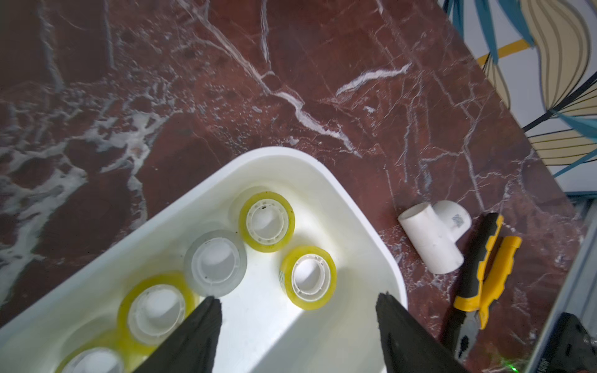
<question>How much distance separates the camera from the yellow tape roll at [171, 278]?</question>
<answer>154 millimeters</answer>
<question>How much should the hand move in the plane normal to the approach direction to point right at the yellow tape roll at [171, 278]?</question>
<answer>left: 93 millimeters / down: 39 millimeters</answer>
